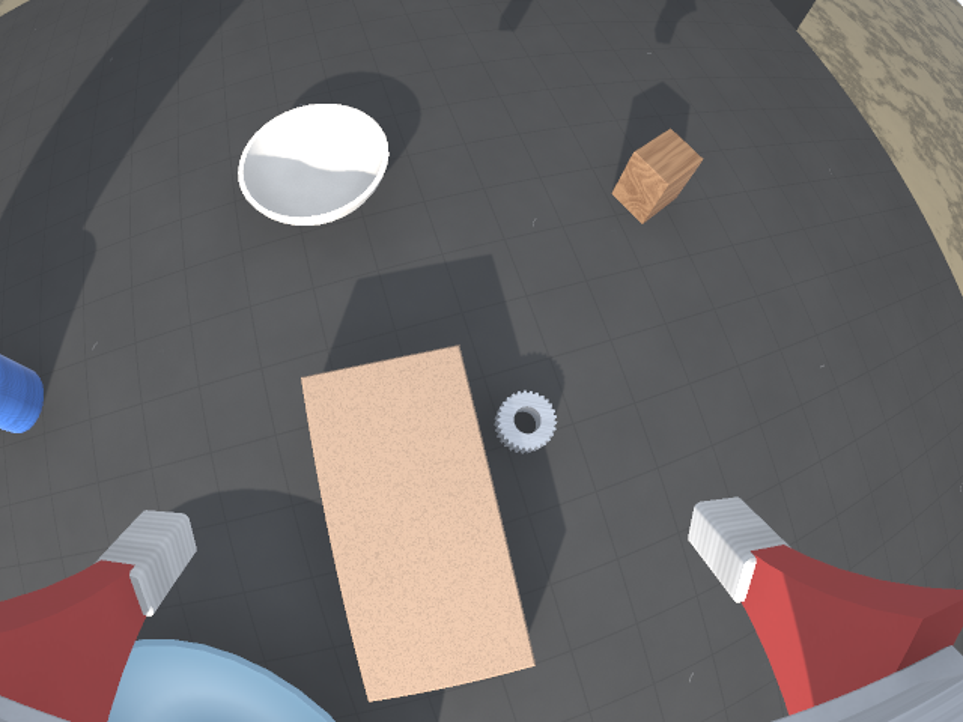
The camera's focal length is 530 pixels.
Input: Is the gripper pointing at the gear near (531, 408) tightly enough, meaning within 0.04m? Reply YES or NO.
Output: NO
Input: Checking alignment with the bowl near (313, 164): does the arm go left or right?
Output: It's left for the bowl near (313, 164).
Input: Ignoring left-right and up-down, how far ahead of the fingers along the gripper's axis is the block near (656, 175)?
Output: Around 19.4cm to go.
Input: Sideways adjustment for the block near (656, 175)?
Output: It's 11.8cm right.
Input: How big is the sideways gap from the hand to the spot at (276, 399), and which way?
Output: Looks like 8.2cm left.
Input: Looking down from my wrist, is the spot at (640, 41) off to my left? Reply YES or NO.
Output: NO
